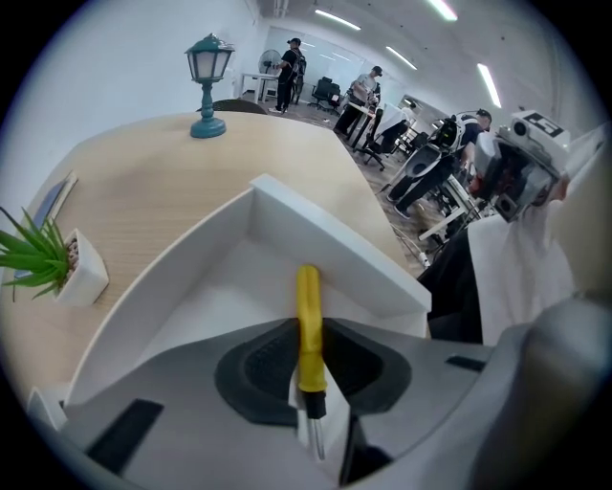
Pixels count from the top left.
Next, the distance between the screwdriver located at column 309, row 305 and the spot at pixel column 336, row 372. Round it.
5 cm
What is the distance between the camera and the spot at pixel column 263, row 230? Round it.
13 cm
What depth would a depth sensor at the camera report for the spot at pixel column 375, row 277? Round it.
11 cm
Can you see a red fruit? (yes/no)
no
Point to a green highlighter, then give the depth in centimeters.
No green highlighter in view, so I can't say.
